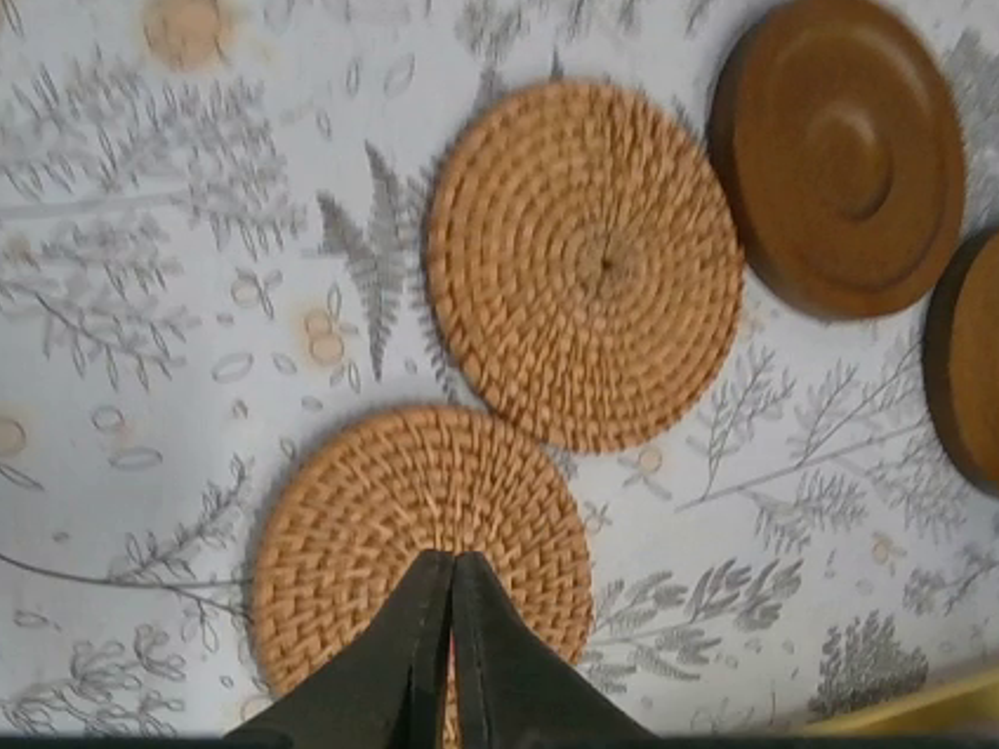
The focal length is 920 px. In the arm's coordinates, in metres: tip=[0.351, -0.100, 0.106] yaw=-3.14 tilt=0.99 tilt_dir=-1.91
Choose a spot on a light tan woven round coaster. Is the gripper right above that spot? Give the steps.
Light tan woven round coaster: pixel (394, 533)
Spot straight below the gripper: (295, 536)
Error right in the image: about 0.026 m
Error up in the image: about 0.000 m
Image right, in the arm's axes = (cos(yaw), sin(yaw)) = (cos(-3.14), sin(-3.14)) = (-1.000, -0.002)
Image up, in the arm's axes = (-sin(yaw), cos(yaw)) = (0.002, -1.000)
Move = error right * image right + error up * image up = 0.026 * (-1.000, -0.002) + 0.000 * (0.002, -1.000) = (-0.026, 0.000) m
Goal = tip + move = (0.351, -0.100) + (-0.026, 0.000) = (0.325, -0.100) m
Distance to move = sqrt((-0.026)^2 + 0.000^2) = 0.026 m
Lined up (within 0.02 m)? 0.026 >= 0.02, so no
